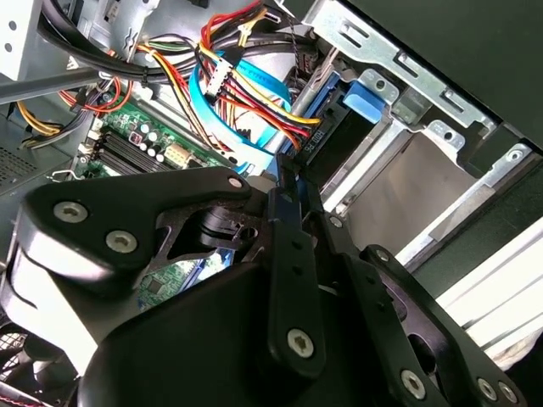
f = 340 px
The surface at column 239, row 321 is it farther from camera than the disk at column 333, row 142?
no
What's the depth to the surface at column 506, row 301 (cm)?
35.7cm, roughly.
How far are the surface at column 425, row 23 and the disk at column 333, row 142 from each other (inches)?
It comes to 2.3in.
